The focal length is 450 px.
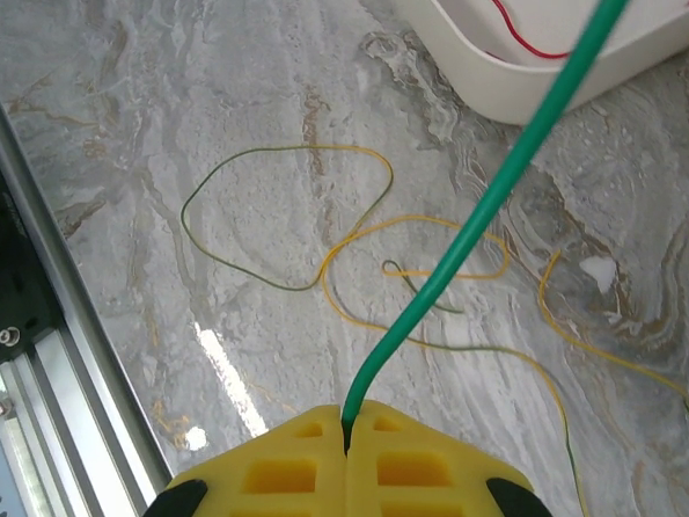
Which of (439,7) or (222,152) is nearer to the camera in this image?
(439,7)

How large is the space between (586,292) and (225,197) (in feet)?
0.80

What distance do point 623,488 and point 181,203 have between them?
32.7 centimetres

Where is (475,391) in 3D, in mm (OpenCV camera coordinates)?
(77, 78, 266)

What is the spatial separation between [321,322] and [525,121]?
0.18 meters

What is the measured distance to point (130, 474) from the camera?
29.3 cm

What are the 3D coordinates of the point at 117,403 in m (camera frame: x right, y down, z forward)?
(-0.156, 0.100, 0.306)

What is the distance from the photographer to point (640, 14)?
11.38 inches

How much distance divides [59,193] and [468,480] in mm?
385

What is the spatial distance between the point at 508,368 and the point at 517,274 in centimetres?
5.6

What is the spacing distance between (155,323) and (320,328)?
11.8cm

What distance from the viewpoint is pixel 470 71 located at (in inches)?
9.70

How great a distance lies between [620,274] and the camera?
264mm

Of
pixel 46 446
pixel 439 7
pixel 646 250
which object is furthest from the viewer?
pixel 46 446

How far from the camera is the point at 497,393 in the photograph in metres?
0.26

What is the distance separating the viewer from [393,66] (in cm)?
32.0

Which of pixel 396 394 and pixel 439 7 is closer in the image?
pixel 439 7

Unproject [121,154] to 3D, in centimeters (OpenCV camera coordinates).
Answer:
(-17.4, -8.1, 34.8)

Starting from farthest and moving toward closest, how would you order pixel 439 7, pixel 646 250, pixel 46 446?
pixel 46 446 → pixel 646 250 → pixel 439 7

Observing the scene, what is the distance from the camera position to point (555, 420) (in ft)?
0.84

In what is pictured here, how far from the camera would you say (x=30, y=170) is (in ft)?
1.19

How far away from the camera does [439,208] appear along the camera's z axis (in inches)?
11.52

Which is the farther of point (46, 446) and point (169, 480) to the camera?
point (46, 446)
